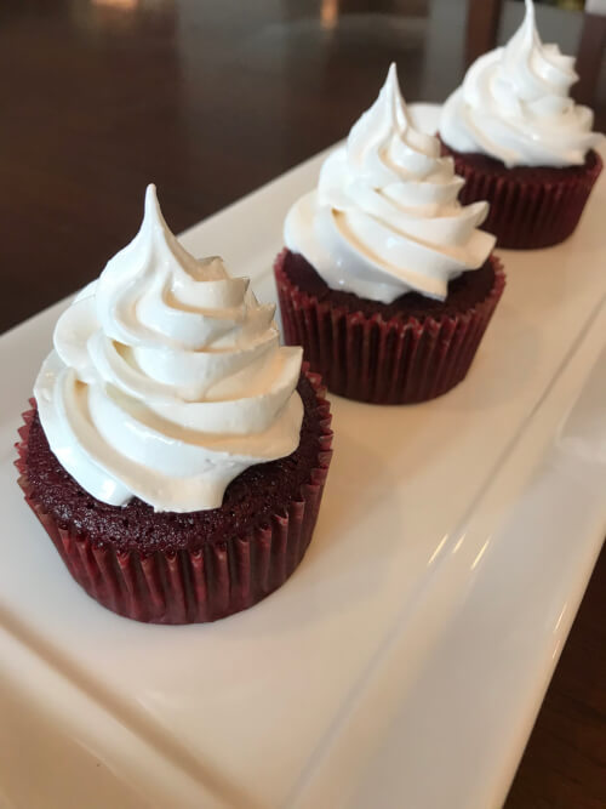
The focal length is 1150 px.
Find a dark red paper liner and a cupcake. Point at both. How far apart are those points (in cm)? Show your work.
Dark red paper liner: at (199, 568), depth: about 24.1 cm
Cupcake: at (176, 437), depth: about 23.2 cm
Gap across the image: about 2.8 cm
Depth gap = 24.1 - 23.2 = 0.9 cm
Total distance = sqrt(gap across the image^2 + depth gap^2) = sqrt(2.8^2 + 0.9^2) = 2.9 cm
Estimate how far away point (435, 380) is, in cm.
31.3
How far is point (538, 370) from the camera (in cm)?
32.7
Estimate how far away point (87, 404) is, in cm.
24.2
